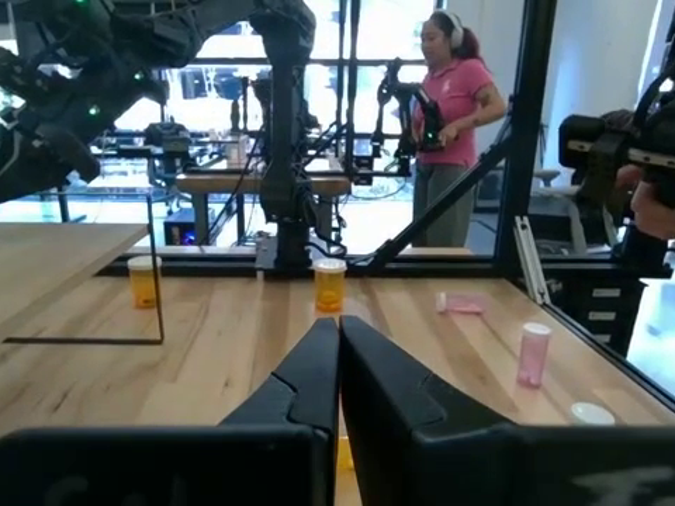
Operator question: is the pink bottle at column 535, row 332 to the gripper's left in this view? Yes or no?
no
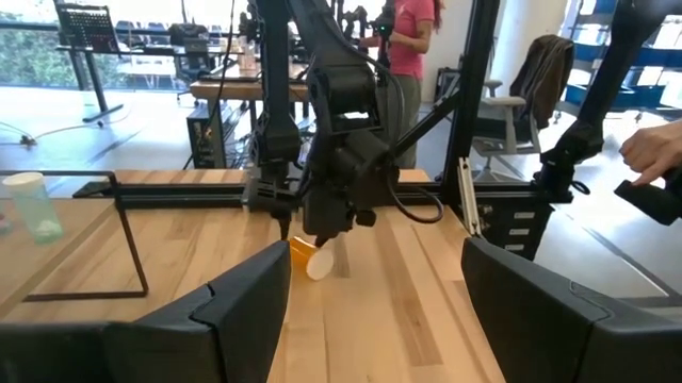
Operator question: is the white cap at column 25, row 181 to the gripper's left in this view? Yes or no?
yes
